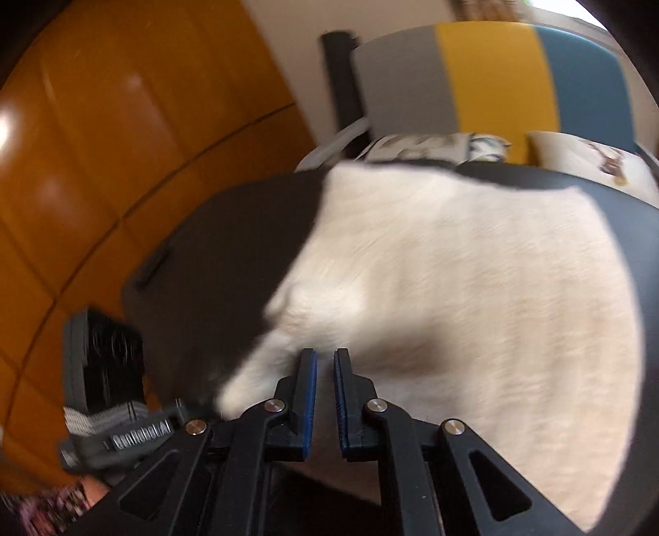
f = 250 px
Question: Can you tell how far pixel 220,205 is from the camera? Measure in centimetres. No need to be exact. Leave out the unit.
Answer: 67

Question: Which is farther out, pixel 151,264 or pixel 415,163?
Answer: pixel 151,264

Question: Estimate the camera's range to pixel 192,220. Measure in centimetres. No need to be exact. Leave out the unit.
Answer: 71

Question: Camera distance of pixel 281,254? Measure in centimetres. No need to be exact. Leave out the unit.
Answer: 33

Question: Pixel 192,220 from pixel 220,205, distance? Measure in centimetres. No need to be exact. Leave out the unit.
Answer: 12

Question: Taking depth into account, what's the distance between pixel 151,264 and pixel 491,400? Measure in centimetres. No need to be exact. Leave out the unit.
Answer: 71

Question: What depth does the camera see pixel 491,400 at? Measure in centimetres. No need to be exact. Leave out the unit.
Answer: 9

